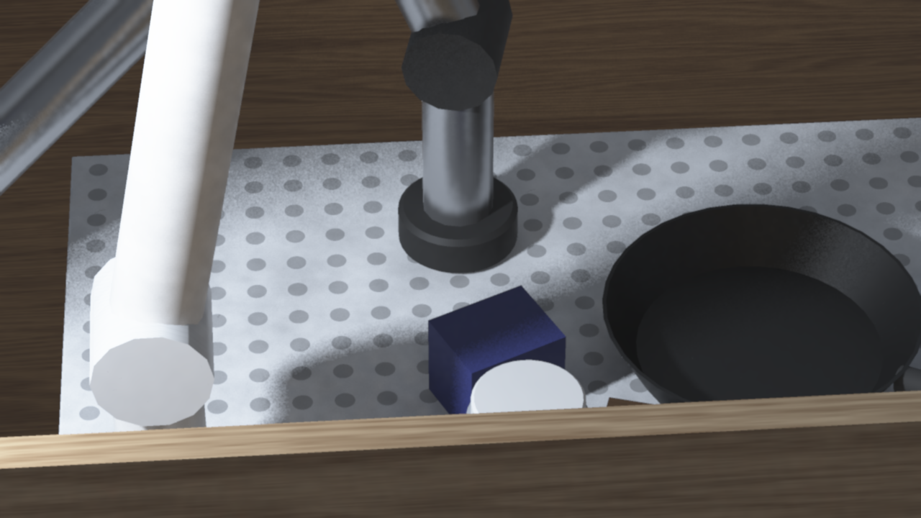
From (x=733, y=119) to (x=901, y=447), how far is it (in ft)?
7.523

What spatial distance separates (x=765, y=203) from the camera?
7.534 feet

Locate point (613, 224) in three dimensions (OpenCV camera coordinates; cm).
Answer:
(12.2, -2.8, 227.8)

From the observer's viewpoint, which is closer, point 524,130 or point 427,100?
point 427,100

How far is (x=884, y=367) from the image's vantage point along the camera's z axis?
2.142 meters

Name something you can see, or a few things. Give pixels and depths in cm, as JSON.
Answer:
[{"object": "pan", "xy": [762, 308], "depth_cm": 219.7}]

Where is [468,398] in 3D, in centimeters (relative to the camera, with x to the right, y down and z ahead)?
(0.5, 10.1, 207.1)

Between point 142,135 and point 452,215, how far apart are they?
0.471m

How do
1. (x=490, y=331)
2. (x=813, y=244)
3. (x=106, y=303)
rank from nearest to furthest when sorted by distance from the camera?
1. (x=106, y=303)
2. (x=490, y=331)
3. (x=813, y=244)

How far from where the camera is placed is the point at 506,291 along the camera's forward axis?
2.114m

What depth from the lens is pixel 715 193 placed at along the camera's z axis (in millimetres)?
2306

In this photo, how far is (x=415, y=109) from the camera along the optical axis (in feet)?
11.885

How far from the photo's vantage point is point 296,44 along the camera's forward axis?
3725 mm

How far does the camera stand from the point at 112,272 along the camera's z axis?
191.7 cm

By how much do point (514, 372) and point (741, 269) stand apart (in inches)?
12.30

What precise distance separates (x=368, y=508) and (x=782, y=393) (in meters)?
0.841

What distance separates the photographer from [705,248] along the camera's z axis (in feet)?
7.300

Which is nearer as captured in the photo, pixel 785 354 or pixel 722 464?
pixel 722 464
